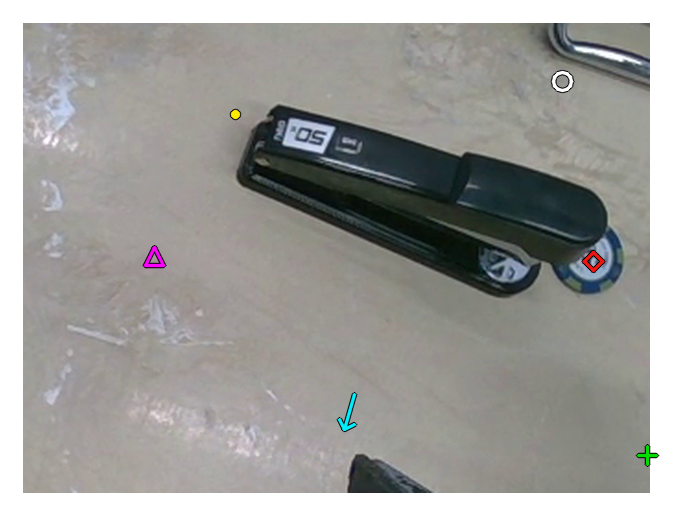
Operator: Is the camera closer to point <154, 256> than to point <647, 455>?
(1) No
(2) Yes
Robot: 2
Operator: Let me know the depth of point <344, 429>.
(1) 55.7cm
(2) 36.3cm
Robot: 2
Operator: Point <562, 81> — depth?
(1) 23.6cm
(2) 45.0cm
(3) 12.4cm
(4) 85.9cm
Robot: 2
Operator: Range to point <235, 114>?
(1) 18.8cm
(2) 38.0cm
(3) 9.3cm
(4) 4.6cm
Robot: 2
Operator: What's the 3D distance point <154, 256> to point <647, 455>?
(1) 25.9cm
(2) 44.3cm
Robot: 1
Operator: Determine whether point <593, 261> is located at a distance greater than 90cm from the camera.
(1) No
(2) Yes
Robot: 1
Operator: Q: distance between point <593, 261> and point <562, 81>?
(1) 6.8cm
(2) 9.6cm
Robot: 2
